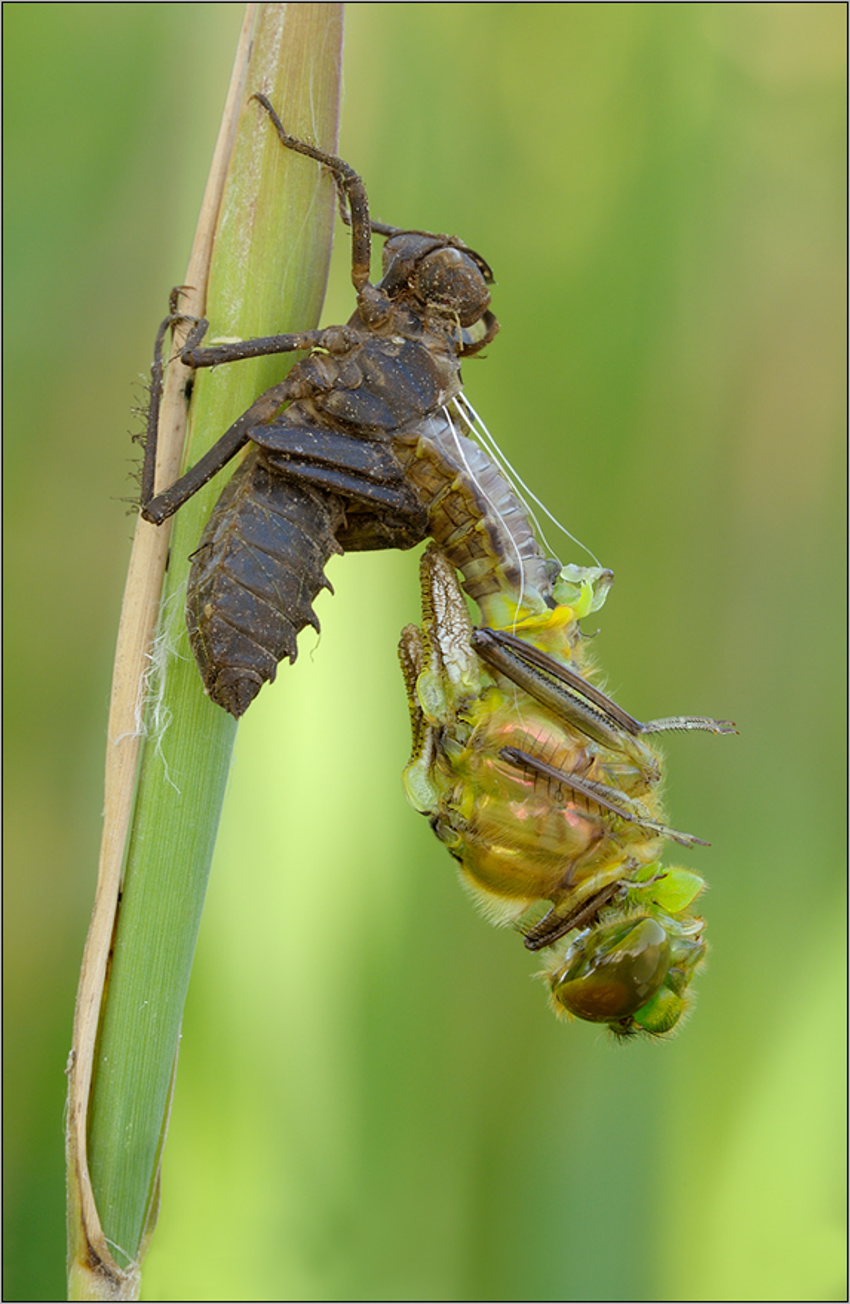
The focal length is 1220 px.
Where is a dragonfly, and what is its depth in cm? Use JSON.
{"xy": [555, 803], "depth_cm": 5.3}
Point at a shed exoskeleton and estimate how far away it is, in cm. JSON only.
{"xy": [346, 456], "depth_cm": 5.2}
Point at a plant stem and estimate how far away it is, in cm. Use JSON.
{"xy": [175, 699], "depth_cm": 4.9}
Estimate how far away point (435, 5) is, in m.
0.068
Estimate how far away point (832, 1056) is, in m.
0.066
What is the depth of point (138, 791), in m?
0.048
